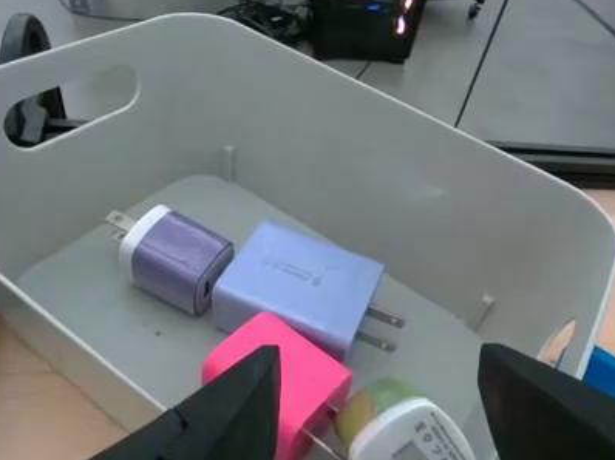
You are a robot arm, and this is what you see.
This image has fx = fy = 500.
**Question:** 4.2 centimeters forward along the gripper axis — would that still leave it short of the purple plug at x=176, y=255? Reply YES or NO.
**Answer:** YES

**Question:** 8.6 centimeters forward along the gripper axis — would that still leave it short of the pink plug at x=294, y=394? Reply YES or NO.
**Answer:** NO

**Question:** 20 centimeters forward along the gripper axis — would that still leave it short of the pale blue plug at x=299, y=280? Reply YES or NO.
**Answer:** NO

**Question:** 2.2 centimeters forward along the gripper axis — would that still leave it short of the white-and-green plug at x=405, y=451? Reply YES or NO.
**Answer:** NO

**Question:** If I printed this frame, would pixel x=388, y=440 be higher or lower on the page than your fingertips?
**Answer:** In the frame, pixel x=388, y=440 appears lower than the fingertips.

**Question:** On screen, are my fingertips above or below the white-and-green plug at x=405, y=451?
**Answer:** In the camera image, the fingertips are above the white-and-green plug at x=405, y=451.

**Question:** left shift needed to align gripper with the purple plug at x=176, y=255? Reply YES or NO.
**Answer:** YES

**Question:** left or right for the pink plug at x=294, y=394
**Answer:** Pretty sure it's left.

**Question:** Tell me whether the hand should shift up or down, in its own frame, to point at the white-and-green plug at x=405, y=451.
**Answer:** It's down in the gripper's frame.

